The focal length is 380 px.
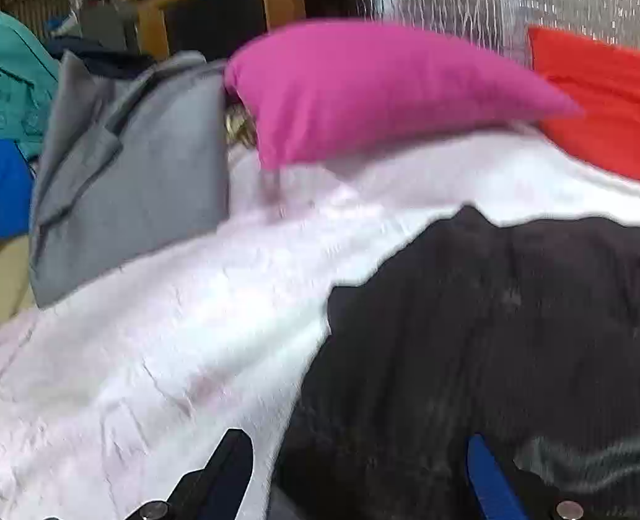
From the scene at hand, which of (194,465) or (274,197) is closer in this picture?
(194,465)

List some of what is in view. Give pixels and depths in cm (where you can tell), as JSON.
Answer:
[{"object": "red pillow", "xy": [629, 109], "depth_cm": 50.0}, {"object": "black garment", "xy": [572, 358]}, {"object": "white bed cover", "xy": [120, 381], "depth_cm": 22.9}, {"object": "grey garment", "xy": [132, 177], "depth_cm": 40.5}, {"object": "pink pillow", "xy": [373, 85], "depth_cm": 31.8}]

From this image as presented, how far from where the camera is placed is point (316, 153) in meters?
0.34

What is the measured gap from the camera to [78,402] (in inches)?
8.59

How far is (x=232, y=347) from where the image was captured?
0.24m

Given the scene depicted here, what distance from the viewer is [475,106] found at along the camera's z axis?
356 mm

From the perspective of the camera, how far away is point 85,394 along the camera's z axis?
0.23 m

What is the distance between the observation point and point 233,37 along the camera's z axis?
2.246ft

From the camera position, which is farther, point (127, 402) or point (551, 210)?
point (551, 210)

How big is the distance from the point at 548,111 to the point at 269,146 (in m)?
0.32

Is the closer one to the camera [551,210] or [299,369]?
[299,369]

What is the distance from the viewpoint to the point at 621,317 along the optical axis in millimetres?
141

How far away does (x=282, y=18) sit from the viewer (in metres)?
0.63

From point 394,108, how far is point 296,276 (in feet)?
0.59

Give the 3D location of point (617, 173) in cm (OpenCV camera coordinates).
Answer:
(48.6, -17.6, 48.8)

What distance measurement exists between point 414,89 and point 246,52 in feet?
0.76

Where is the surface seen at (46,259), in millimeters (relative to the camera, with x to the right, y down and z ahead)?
(-314, -18, 356)

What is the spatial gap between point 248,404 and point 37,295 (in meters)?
0.32
